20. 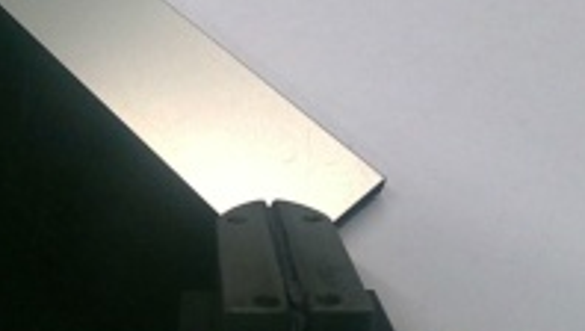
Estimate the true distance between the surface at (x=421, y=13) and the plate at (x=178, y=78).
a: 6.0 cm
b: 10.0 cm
a
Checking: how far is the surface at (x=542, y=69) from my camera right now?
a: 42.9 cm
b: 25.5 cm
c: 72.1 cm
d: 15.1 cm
d
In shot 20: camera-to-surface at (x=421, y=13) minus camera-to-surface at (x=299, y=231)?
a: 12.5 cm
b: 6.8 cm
b
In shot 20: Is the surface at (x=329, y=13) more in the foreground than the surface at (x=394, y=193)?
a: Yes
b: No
b
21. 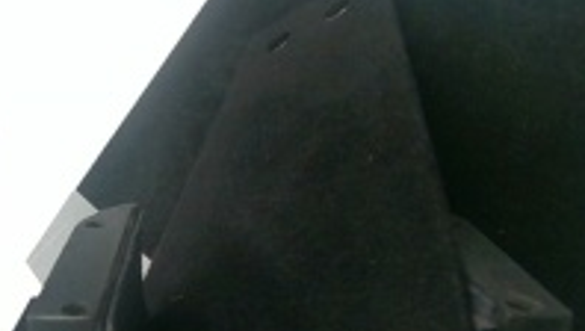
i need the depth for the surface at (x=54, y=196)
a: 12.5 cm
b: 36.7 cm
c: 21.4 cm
c
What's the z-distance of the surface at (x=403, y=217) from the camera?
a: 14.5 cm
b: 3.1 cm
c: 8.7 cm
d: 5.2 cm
c
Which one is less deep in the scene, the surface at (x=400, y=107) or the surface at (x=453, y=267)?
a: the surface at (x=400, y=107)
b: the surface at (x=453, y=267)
b
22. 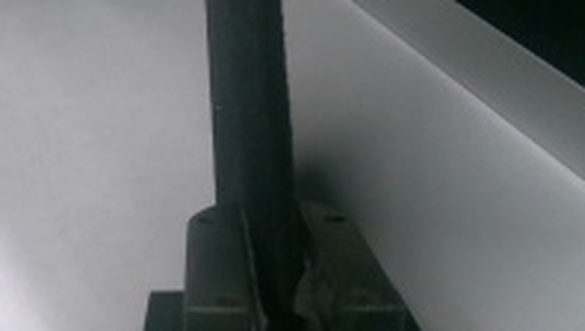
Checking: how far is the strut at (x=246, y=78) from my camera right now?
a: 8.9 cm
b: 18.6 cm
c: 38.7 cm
a
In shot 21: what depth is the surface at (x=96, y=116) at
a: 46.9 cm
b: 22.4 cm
b
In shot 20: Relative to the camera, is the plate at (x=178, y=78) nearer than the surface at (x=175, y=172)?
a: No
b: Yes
a
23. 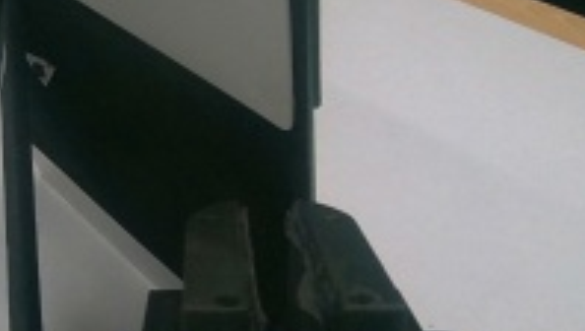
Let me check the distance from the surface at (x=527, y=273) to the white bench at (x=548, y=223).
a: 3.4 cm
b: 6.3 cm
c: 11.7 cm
a
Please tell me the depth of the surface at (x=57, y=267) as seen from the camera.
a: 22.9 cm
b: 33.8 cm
a
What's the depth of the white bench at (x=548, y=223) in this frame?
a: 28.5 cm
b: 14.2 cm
a
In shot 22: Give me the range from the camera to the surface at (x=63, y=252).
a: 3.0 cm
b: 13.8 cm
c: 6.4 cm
b
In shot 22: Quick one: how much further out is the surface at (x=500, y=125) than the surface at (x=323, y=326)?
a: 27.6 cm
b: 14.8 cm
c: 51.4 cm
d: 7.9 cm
d
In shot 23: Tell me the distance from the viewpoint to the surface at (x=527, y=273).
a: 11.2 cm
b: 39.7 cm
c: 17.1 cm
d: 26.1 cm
d
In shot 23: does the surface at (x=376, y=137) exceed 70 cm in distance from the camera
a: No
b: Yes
a
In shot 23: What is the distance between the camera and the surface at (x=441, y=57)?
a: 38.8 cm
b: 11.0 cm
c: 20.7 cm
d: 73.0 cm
a
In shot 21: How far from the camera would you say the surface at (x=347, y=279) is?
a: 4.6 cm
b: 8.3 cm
b
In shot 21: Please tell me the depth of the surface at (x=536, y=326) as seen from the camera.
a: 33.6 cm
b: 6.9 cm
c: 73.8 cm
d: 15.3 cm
b
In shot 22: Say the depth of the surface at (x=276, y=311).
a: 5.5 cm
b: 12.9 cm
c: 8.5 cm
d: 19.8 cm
c
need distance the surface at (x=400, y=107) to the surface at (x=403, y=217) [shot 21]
2.3 cm.
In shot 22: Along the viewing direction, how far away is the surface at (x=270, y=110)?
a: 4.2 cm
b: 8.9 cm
b
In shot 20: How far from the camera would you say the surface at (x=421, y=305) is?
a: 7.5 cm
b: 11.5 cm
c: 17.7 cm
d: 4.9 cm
b
